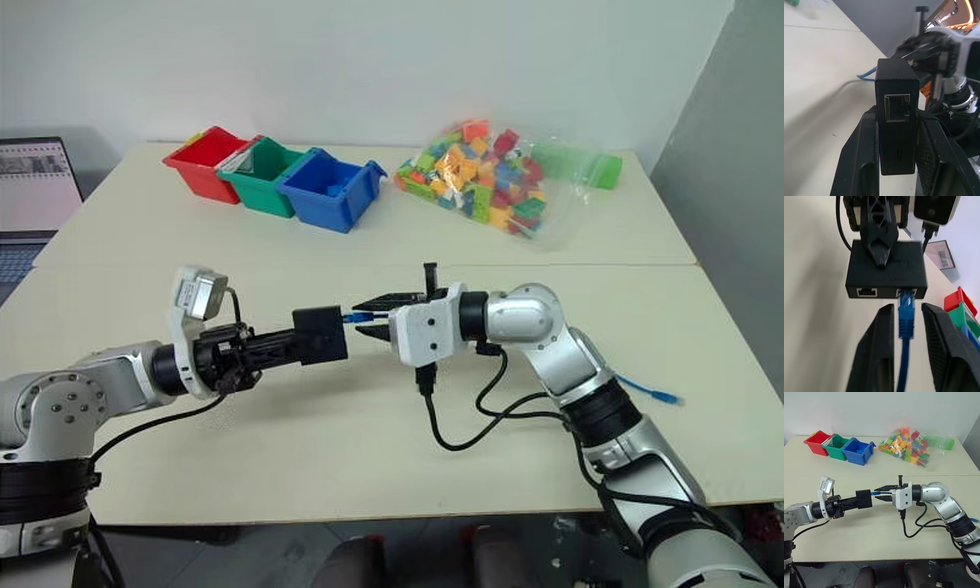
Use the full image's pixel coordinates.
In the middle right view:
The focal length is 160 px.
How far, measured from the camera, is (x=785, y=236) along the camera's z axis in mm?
234

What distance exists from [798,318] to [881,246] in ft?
0.470

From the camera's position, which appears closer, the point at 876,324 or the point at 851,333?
the point at 876,324

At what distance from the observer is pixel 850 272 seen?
11.4 centimetres

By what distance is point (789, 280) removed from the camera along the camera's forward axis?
210 millimetres

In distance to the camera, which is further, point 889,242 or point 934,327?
point 889,242

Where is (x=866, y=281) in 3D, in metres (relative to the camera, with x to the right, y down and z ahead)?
(-0.010, -0.009, 0.111)

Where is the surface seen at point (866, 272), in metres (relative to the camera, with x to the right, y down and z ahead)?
(-0.011, -0.015, 0.114)

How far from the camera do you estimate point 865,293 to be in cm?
11.6

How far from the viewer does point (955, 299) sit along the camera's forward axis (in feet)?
1.880

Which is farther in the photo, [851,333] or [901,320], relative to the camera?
[851,333]

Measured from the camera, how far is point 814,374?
0.600 ft

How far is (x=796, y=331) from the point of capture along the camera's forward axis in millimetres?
190

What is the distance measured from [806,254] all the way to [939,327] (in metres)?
0.239

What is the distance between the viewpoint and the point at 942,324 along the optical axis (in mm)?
70

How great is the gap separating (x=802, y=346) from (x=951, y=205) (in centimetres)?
21.4

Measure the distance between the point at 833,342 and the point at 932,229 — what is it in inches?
7.29
